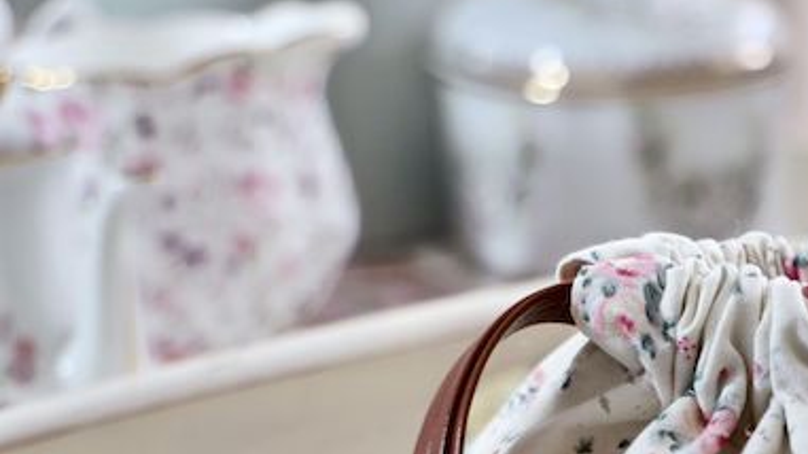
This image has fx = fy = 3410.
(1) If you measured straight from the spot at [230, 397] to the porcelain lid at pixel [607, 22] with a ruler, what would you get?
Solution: 224 mm.
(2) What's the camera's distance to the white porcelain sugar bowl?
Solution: 964 mm.
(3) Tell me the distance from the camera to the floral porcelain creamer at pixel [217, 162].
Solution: 897 mm.
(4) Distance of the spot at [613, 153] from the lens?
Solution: 968 mm.
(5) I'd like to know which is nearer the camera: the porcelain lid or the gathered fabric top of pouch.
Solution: The gathered fabric top of pouch.
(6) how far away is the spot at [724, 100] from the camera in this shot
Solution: 972 mm.
